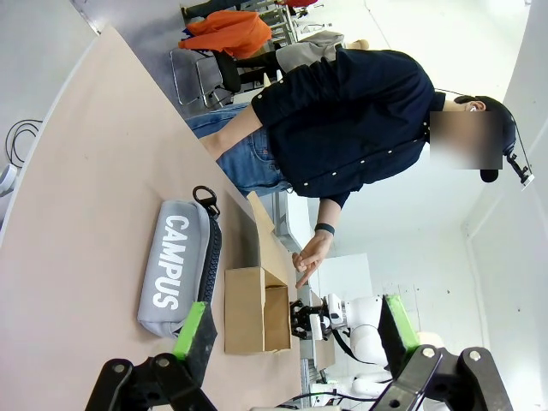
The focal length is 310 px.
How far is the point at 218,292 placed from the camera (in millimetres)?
626

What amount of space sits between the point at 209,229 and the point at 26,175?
265 millimetres

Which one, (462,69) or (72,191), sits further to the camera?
(462,69)

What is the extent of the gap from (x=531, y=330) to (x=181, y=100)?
341.6 centimetres

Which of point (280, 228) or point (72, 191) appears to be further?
point (280, 228)

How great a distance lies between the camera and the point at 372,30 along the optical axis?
7.753 feet

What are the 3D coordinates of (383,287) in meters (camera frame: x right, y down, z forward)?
(1.282, 0.909, 3.429)

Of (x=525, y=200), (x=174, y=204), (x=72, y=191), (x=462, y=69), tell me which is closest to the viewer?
(x=72, y=191)

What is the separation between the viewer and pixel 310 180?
0.915 meters

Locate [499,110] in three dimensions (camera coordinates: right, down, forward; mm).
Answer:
(662, -294, 710)

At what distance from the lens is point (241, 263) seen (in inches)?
30.34

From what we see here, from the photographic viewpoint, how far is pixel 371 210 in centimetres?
313.0

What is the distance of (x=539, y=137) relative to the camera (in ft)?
5.755

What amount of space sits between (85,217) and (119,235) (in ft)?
0.206

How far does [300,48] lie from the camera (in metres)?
2.243

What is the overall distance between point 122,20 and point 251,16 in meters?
0.822

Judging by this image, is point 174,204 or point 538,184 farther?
point 538,184

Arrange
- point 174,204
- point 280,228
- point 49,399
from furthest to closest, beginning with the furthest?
point 280,228 > point 174,204 > point 49,399

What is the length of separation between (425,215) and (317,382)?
2.138 metres

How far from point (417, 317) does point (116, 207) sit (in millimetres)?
3546

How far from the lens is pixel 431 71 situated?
240.4cm

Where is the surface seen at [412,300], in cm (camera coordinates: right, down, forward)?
(159.5, 104.1, 324.8)

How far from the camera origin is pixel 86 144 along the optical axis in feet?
1.101
